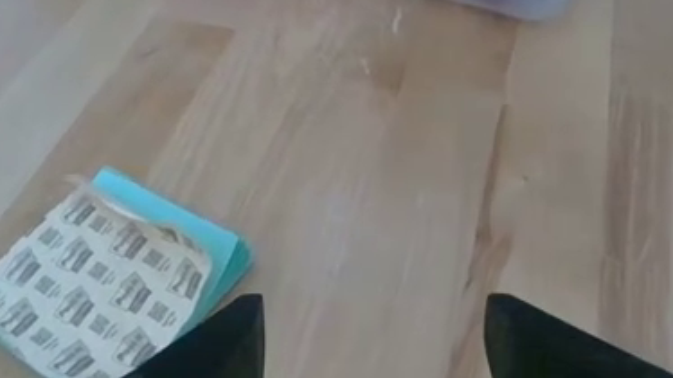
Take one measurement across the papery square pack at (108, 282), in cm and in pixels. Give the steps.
Actual span ≈ 7.5 cm
Endpoints: (22, 361), (186, 211)
Span in the image = sqrt((186 - 22)^2 + (361 - 211)^2) = 222 px
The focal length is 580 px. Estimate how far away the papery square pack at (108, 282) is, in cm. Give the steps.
Depth = focal length * actual span / span in the image = 580 * 7.5 / 222 = 19.6 cm
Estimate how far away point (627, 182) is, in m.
0.24
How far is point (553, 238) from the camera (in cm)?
22.5
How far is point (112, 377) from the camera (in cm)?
19.0
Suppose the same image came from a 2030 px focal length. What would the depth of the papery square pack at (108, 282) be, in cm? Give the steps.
Depth = focal length * actual span / span in the image = 2030 * 7.5 / 222 = 68.6 cm
